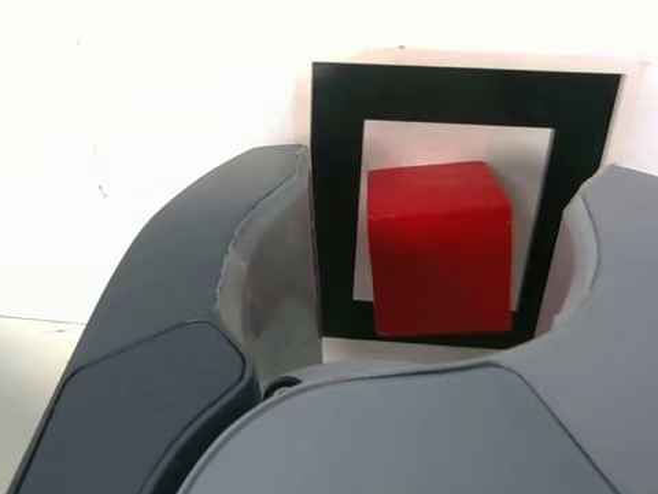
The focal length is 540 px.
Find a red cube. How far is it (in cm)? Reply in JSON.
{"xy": [439, 218], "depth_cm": 14.9}
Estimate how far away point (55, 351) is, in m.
0.23
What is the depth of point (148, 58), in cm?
17.7
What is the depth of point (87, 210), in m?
0.20
